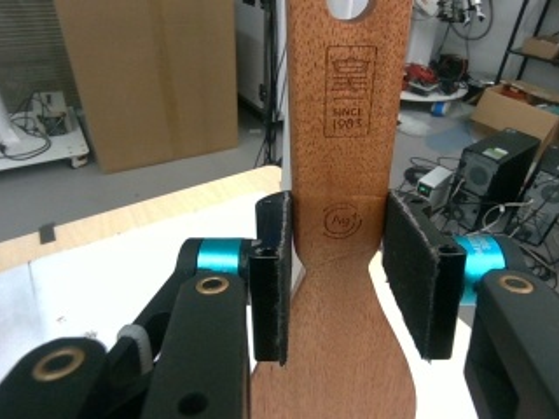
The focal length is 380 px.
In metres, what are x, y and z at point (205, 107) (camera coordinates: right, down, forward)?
(-0.384, -0.533, 1.999)

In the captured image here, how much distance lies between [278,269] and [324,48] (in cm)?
4.7

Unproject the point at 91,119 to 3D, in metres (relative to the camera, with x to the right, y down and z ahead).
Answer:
(-0.865, -0.416, 1.795)

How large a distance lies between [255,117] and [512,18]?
2.04 metres

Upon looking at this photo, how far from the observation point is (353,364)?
0.352 ft

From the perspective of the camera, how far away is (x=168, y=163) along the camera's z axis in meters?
2.04

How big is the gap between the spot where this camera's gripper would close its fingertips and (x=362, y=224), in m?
0.01

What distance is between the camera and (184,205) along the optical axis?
0.70m

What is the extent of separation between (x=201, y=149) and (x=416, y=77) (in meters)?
1.66

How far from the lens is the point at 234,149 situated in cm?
218.2

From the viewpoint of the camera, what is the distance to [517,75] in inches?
109.98

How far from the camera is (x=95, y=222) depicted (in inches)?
26.06

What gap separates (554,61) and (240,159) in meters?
2.16

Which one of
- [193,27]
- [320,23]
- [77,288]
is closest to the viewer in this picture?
[320,23]

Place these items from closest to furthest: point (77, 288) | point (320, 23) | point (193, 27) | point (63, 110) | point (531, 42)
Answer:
point (320, 23)
point (77, 288)
point (193, 27)
point (63, 110)
point (531, 42)

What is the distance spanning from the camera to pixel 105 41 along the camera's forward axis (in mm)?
1643

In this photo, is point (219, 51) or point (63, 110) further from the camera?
point (63, 110)

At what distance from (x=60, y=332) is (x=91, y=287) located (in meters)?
0.07

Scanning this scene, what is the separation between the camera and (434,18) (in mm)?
2607

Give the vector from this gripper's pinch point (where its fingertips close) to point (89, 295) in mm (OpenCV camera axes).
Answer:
(-266, 109, 405)

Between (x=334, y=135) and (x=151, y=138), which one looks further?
(x=151, y=138)

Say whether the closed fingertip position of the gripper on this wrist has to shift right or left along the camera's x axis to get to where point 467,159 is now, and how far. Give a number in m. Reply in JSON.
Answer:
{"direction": "right", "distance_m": 0.777}

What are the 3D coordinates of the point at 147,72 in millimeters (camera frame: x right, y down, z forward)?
(-606, -634, 1782)

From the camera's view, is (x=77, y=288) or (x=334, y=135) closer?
(x=334, y=135)

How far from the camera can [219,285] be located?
2.70 inches

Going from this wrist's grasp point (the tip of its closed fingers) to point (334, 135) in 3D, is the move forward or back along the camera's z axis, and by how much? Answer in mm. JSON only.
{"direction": "back", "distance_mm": 24}

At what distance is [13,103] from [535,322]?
8.958ft
